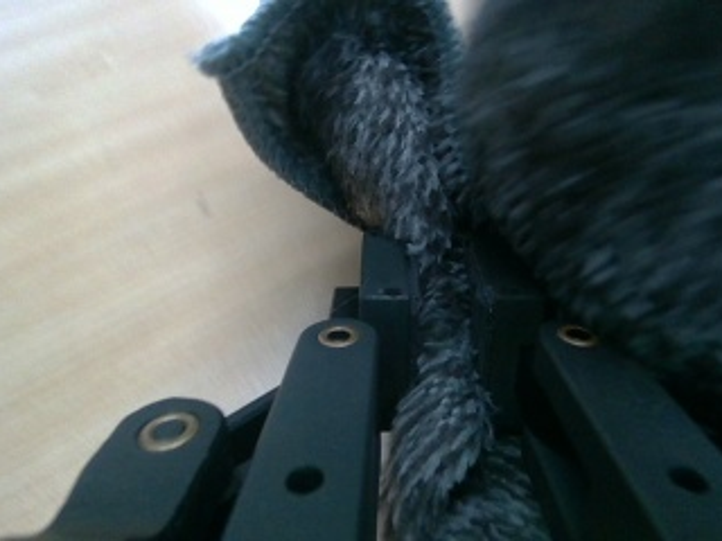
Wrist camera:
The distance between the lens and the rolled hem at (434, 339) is 0.090 metres.
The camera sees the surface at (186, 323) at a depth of 0.133 metres.
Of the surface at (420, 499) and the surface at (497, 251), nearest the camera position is the surface at (420, 499).
